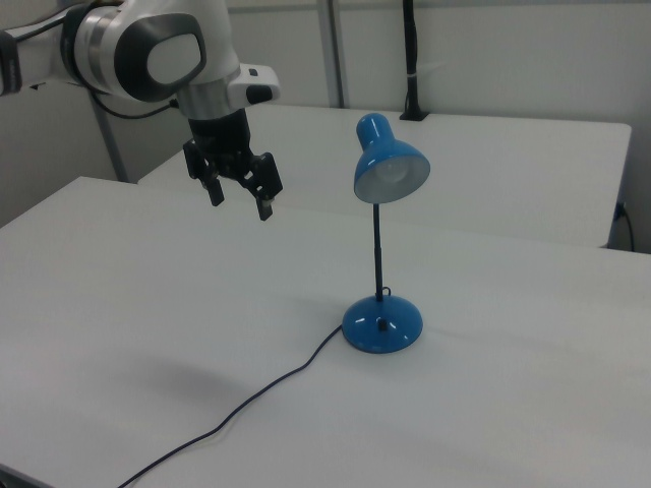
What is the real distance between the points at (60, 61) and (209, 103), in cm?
17.0
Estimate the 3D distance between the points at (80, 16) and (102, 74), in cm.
7.8
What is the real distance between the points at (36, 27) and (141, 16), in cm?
13.0
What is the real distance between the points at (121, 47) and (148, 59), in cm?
2.8
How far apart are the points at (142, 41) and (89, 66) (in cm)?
7.8
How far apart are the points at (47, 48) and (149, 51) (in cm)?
13.2
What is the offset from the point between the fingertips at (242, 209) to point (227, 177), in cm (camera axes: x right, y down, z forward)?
-1.5, -4.3, -4.6
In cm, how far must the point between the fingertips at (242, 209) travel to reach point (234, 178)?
6.7
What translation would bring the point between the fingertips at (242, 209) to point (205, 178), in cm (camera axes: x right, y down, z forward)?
-5.0, -4.4, -1.8
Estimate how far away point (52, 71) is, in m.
0.697
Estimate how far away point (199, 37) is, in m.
0.691
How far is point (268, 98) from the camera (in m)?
0.781
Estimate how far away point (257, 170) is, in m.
0.815
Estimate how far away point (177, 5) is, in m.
0.672
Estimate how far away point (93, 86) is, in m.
0.706
